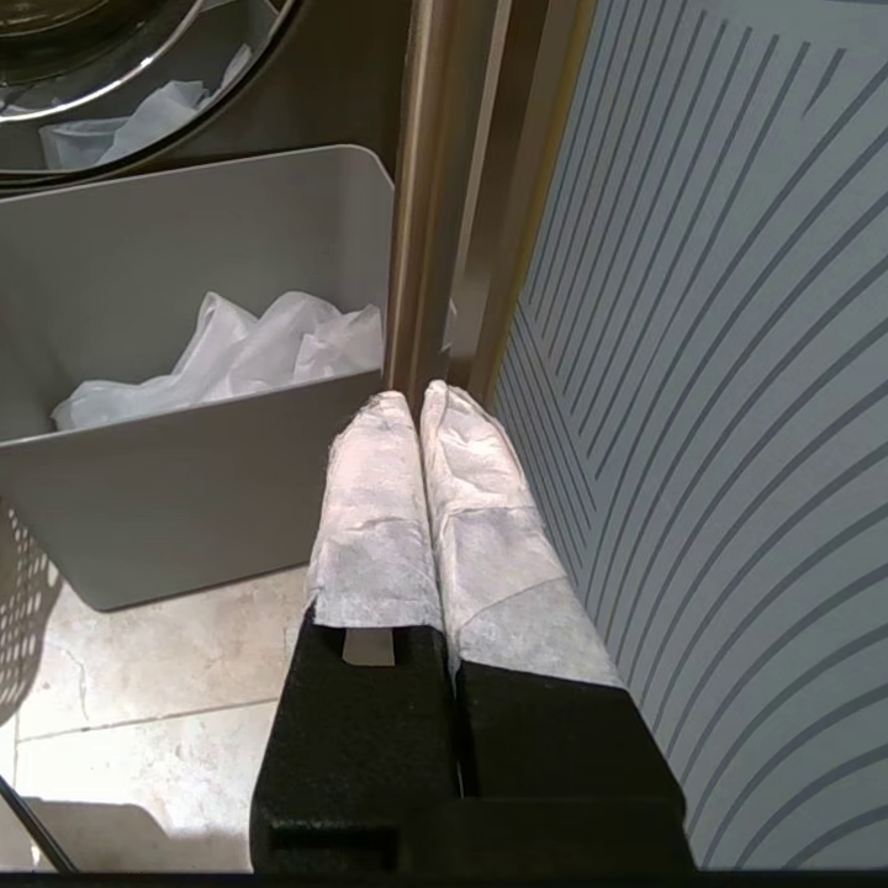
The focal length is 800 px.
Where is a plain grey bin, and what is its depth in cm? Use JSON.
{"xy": [164, 501], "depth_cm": 62.0}
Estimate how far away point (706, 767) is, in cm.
27.0
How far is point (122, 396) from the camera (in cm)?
78.6
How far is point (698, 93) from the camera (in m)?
0.232
